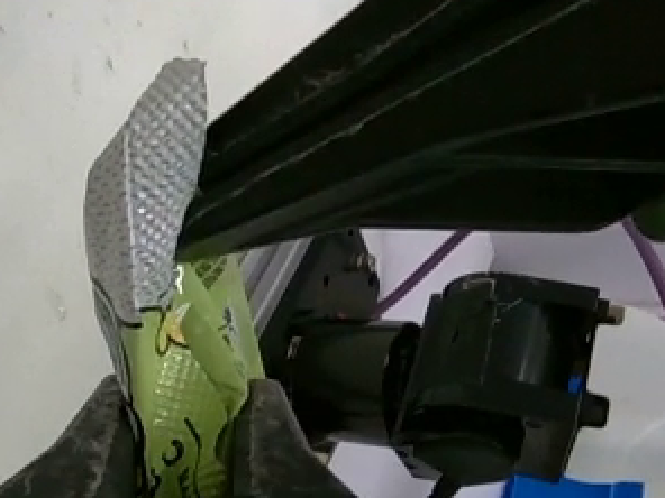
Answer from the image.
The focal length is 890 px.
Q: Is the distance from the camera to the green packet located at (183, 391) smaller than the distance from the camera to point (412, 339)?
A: Yep.
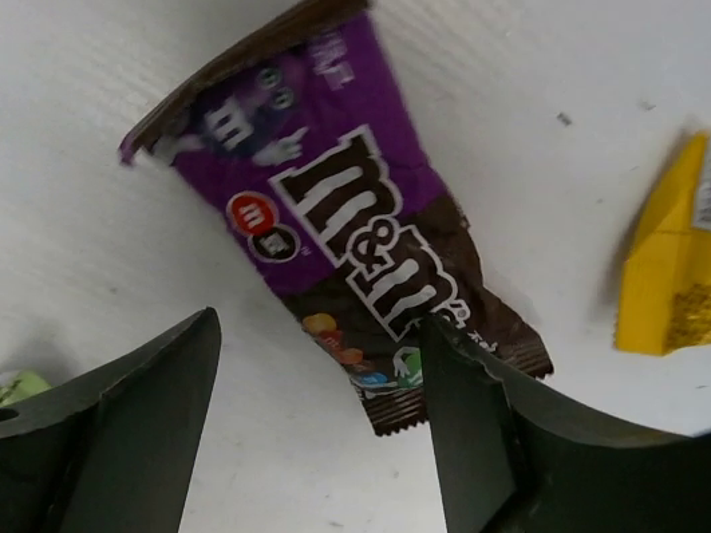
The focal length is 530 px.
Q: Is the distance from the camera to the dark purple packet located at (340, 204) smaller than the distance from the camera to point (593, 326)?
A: Yep.
